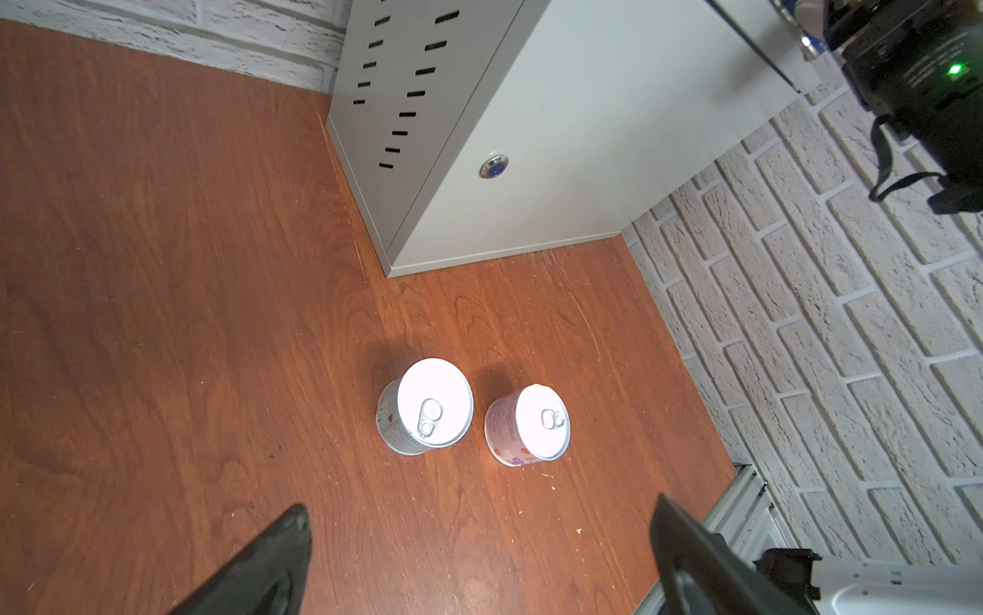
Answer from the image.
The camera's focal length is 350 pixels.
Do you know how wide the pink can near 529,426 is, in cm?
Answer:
9.5 centimeters.
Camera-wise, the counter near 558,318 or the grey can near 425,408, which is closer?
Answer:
The grey can.
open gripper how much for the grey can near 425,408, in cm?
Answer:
9.3 centimeters.
